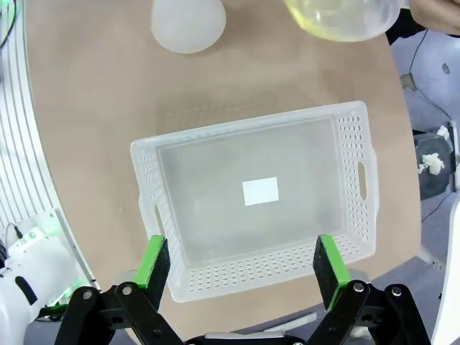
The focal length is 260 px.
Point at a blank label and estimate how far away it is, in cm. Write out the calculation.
Position in the image: (257, 190)
Endpoints: (244, 193), (277, 188)
Size in the image = sqrt((277 - 244)**2 + (193 - 188)**2) = 33 px
Real size ~ 5.0 cm
Distance from the camera = focal length * real size / size in the image = 260 * 5.0 / 33 = 39.4 cm
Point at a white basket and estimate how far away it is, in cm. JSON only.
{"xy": [231, 247], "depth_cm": 38.6}
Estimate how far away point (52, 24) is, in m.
0.308
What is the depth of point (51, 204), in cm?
48.6
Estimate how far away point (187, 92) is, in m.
0.346
